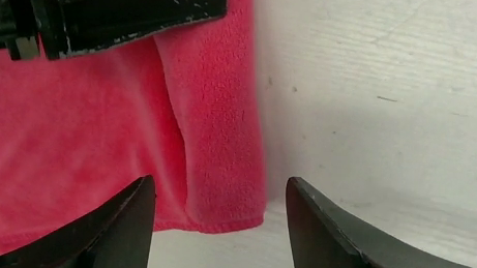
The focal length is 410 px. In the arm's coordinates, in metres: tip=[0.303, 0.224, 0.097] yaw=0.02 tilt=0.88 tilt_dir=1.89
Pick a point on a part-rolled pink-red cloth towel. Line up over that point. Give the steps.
Part-rolled pink-red cloth towel: pixel (27, 144)
Spot straight below the gripper: (264, 166)
Gap right in the picture ≈ -0.156 m
Gap up in the picture ≈ 0.008 m
Picture right, in the arm's axes = (cos(yaw), sin(yaw)) = (cos(0.02), sin(0.02)) = (1.000, 0.020)
Picture up, in the arm's axes = (-sin(yaw), cos(yaw)) = (-0.020, 1.000)
Move = gap right × picture right + gap up × picture up = -0.156 × (1.000, 0.020) + 0.008 × (-0.020, 1.000) = (-0.156, 0.005) m
Target = tip + move = (0.303, 0.224) + (-0.156, 0.005) = (0.147, 0.229) m
Length of the move = √((-0.156)² + 0.005²) = 0.156 m
Lined up already (within 0.02 m)? 0.156 ≥ 0.02, so no
